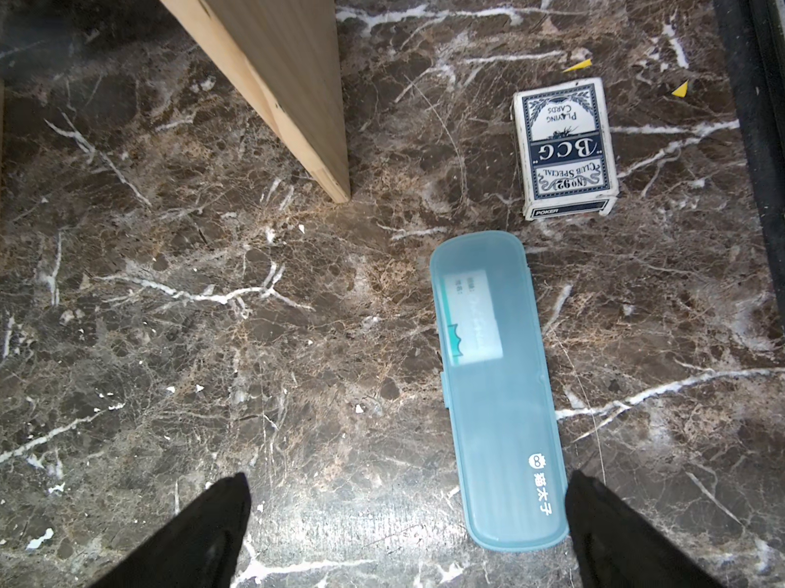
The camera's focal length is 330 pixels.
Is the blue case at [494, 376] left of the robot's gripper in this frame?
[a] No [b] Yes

[a] No

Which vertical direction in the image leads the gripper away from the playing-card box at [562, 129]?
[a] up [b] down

[b] down

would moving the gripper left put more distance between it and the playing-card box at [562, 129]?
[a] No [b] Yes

[b] Yes

